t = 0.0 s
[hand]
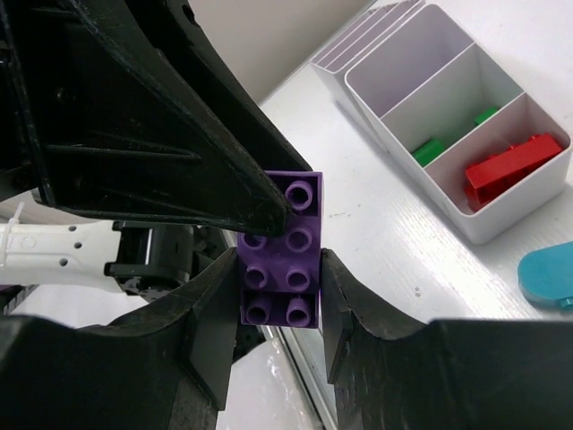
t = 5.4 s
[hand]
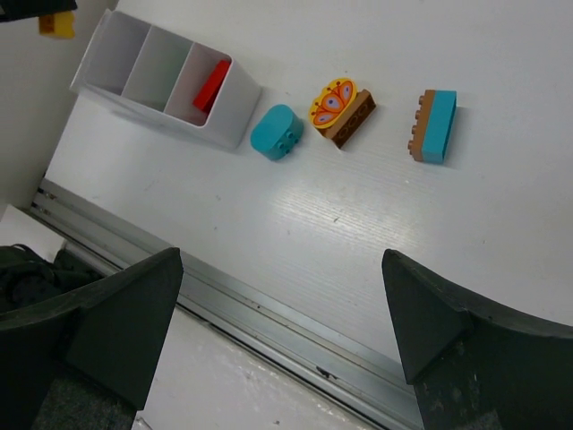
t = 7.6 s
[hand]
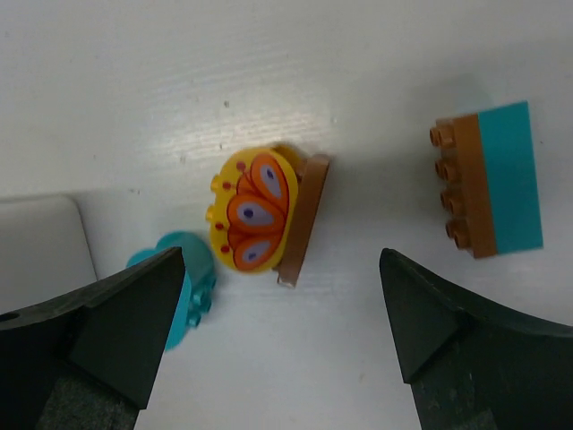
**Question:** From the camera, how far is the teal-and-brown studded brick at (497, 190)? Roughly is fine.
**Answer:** The camera is 147mm from the teal-and-brown studded brick at (497, 190).

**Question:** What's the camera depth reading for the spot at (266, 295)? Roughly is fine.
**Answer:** The spot at (266, 295) sits about 210mm away.

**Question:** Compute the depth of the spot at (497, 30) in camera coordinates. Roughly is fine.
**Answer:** 159mm, roughly.

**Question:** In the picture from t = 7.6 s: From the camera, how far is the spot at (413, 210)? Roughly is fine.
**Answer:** I'd estimate 184mm.

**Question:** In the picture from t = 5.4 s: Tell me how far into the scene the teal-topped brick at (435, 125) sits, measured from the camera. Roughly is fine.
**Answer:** That's 332mm.

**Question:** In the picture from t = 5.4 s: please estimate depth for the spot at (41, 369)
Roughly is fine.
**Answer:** Around 69mm.

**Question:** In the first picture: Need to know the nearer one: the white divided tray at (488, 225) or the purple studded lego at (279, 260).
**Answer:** the purple studded lego

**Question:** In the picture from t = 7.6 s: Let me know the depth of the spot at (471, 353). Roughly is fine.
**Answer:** The depth is 72mm.

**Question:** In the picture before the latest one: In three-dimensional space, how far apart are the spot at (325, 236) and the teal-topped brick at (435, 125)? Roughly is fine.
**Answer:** Roughly 158mm.

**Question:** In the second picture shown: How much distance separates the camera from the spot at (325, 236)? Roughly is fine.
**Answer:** 389mm.

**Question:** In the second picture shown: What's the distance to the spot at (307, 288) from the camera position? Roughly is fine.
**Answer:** Roughly 386mm.

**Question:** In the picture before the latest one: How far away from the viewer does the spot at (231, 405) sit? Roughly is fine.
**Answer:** Estimated at 390mm.

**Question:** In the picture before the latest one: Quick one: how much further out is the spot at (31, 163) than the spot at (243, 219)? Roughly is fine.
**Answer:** The spot at (31, 163) sits 221mm further back.

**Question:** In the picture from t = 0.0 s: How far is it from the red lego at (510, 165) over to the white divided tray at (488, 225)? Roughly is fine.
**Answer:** About 51mm.

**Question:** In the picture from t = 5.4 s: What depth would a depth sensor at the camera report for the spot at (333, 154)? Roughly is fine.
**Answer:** 404mm.

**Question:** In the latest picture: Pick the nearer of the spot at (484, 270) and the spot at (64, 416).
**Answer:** The spot at (64, 416), I think.

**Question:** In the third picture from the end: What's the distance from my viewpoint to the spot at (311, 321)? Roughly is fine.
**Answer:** Depth: 138mm.

